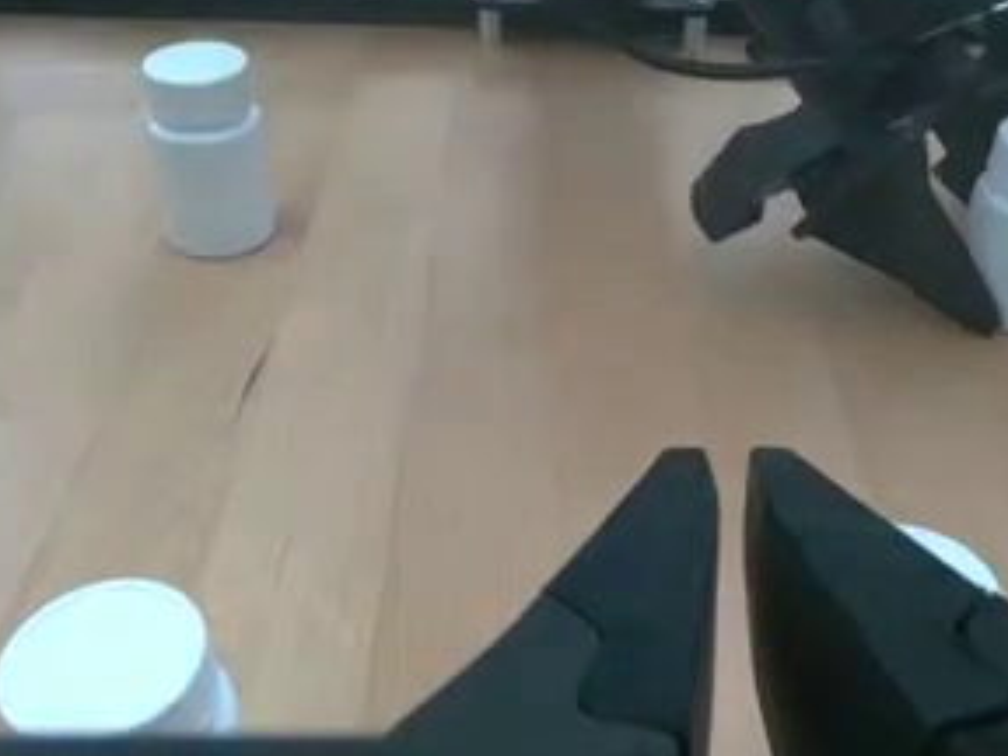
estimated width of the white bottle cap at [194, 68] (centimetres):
3.6
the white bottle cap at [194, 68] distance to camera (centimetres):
38.8
